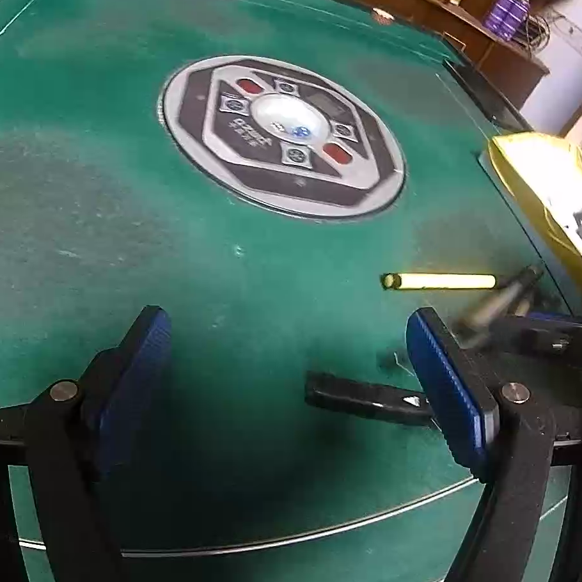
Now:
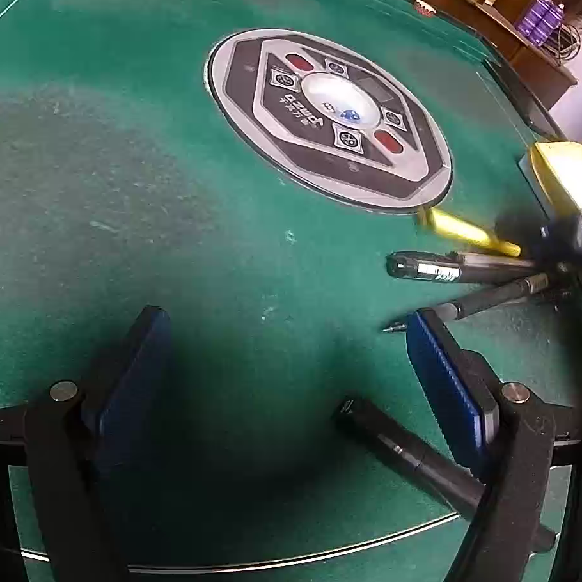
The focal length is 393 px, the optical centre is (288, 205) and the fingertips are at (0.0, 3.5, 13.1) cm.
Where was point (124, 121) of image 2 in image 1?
[85, 157]
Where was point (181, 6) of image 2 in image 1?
[137, 42]
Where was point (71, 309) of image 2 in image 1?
[46, 327]
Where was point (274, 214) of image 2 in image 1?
[223, 232]
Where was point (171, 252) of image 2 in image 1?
[129, 272]
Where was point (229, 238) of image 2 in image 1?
[181, 257]
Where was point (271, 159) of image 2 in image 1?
[220, 181]
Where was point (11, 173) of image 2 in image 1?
out of view
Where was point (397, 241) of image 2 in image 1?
[345, 247]
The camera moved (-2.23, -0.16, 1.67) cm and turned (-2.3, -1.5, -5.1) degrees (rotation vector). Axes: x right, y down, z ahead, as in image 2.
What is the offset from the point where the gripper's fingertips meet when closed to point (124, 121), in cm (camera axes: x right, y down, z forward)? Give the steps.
Match in image 1: (85, 157)
Lens distortion: too large to triangulate
Estimated depth ≈ 18.6 cm
Right of the camera ≈ -8.4 cm
Down from the camera ≈ -4.3 cm
From the fingertips = (right, down, depth) - fingertips = (-8.4, -4.3, 18.6) - (0.0, 3.5, 13.1) = (-8.4, -7.8, 5.5) cm
Between the fingers? no
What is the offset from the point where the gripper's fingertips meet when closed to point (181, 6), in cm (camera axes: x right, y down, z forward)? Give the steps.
Match in image 1: (137, 42)
Lens distortion: too large to triangulate
Estimated depth ≈ 28.4 cm
Right of the camera ≈ -8.7 cm
Down from the camera ≈ -16.3 cm
From the fingertips = (right, down, depth) - fingertips = (-8.7, -16.3, 28.4) - (0.0, 3.5, 13.1) = (-8.7, -19.8, 15.3) cm
Between the fingers? no
